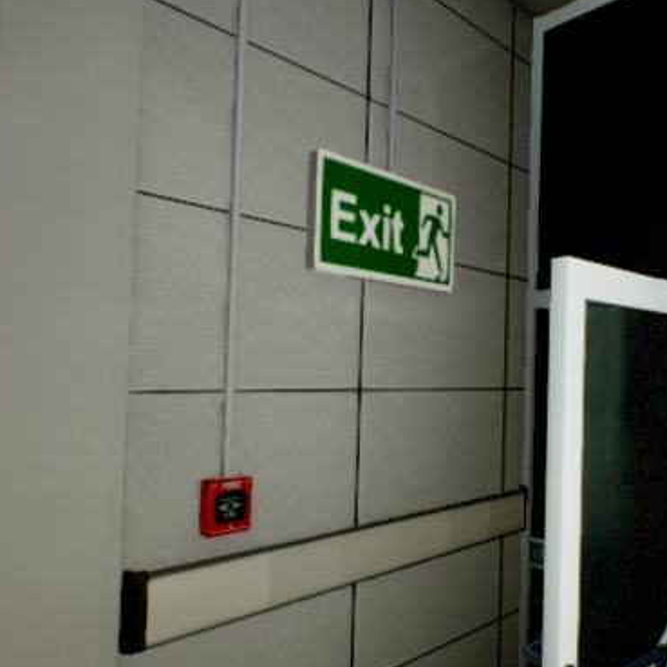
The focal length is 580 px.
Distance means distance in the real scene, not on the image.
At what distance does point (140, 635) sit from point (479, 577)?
1.38 metres

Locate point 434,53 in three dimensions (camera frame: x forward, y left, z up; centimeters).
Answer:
(217, -39, 105)

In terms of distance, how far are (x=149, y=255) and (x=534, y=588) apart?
2065 mm

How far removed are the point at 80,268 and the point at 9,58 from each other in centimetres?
44

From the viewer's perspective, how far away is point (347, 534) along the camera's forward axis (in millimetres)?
1798

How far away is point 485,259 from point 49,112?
1.57 meters

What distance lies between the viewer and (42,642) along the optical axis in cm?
132

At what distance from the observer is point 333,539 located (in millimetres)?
1764

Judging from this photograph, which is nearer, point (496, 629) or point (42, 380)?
point (42, 380)

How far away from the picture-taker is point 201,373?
1590 millimetres

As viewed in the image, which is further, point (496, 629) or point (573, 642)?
point (496, 629)

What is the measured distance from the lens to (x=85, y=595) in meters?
1.37

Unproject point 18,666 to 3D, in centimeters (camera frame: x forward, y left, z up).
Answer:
(130, 64, -70)

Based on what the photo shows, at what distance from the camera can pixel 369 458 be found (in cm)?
193

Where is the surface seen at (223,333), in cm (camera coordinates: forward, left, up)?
(163, 28, 0)

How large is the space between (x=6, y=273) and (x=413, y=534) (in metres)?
1.41

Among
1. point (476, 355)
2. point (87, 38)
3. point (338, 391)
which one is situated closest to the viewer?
point (87, 38)

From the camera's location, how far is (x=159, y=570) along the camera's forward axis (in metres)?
1.46

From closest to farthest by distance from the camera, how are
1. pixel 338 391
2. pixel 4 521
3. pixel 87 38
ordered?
pixel 4 521
pixel 87 38
pixel 338 391

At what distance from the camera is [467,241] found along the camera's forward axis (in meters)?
2.27

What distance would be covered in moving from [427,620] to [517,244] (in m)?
1.58

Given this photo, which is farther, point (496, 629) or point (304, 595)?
point (496, 629)

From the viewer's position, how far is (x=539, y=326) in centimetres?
247
